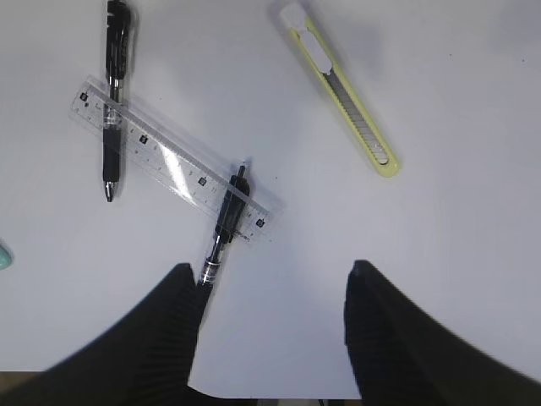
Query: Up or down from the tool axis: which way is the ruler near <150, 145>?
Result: down
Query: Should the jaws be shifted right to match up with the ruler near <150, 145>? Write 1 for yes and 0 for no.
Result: 0
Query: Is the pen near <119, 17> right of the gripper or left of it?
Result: left
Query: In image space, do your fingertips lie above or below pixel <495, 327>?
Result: above
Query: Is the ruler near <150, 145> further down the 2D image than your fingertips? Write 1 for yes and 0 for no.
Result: 0
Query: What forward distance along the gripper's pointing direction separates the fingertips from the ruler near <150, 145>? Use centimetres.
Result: about 17.8cm
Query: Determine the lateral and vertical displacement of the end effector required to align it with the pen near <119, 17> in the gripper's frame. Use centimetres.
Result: 9.3cm left / 6.1cm up
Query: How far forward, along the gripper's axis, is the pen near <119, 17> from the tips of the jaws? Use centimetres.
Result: about 19.9cm
